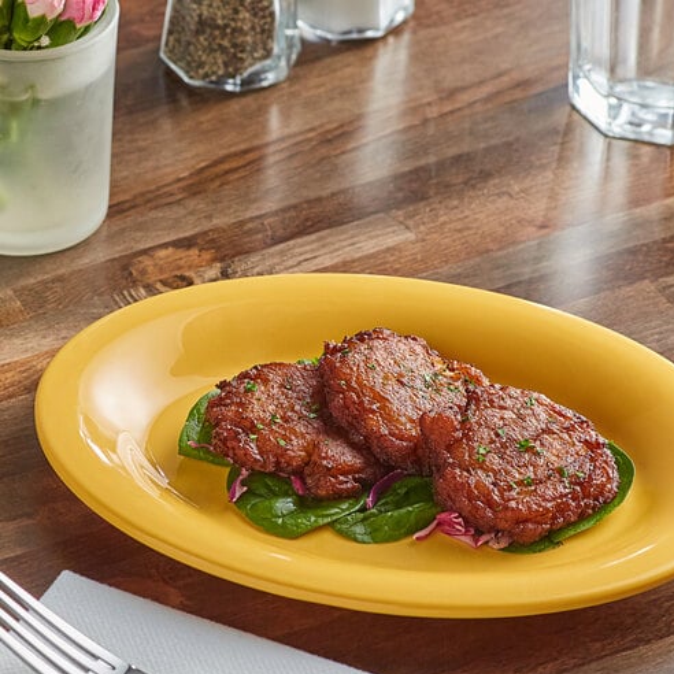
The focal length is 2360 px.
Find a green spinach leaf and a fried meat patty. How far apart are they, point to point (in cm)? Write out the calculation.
Green spinach leaf: pixel (286, 506), depth ≈ 79.0 cm
Fried meat patty: pixel (517, 463), depth ≈ 78.5 cm
Difference in the image plane ≈ 7.8 cm
Depth difference = 79.0 - 78.5 = 0.5 cm
Straight-line distance = √(difference in the image plane² + depth difference²) = √(7.8² + 0.5²) = 7.8 cm
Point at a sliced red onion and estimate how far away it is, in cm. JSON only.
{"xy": [462, 532], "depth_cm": 78.2}
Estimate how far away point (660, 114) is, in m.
1.033
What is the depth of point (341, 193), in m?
1.000
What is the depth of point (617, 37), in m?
1.020
